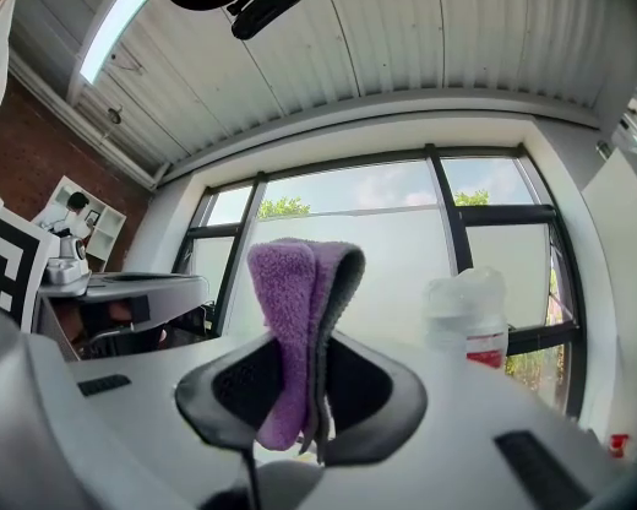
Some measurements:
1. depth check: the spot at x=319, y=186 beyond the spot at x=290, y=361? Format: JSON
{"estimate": true}
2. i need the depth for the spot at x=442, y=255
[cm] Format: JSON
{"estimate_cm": 104.8}
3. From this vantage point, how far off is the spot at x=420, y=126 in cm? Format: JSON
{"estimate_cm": 117.1}
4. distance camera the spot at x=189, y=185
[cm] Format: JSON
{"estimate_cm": 191.9}
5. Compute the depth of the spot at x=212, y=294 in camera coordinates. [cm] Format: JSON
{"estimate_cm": 156.5}
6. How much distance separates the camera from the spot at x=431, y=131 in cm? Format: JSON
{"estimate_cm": 118.7}
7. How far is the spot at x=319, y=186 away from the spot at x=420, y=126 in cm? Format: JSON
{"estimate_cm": 100.2}
